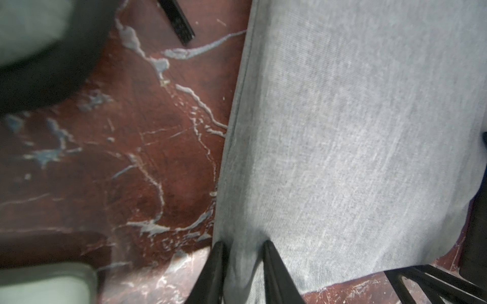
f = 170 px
- relative position of the grey fabric seen at column 343, row 131 wrt fingertips in gripper coords
I need it in centimeters. Roughly is fine. Tell me briefly.
- Should be 5 cm to the right, 6 cm up and 1 cm forward.
